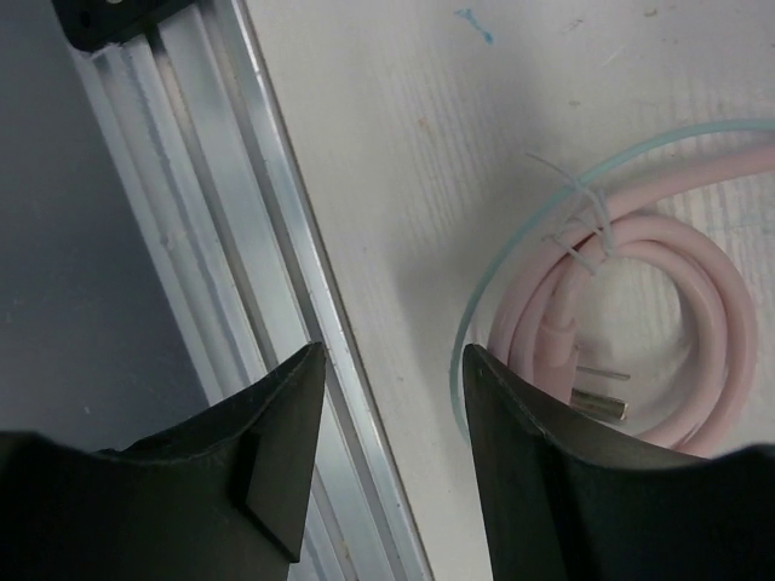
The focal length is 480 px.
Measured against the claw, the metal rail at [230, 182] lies left.
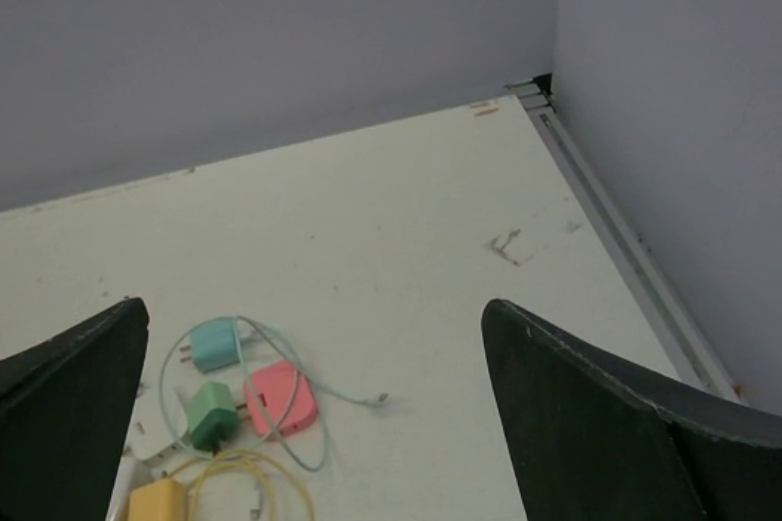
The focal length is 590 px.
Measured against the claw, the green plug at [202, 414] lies left.
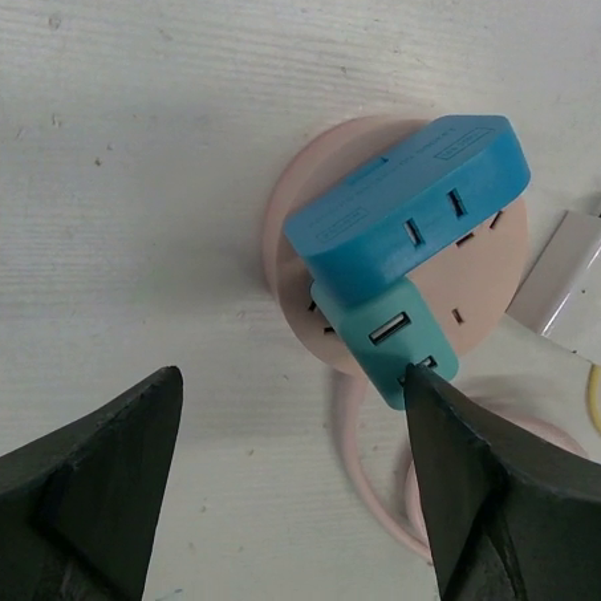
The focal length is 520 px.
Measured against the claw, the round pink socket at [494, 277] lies right.
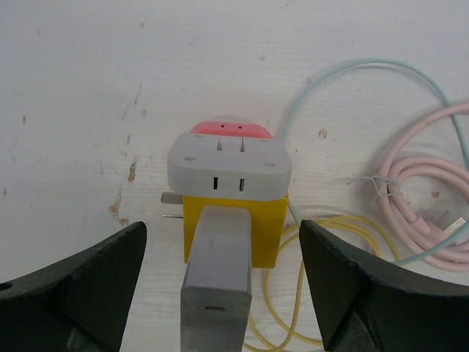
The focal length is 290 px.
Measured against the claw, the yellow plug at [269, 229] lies right.
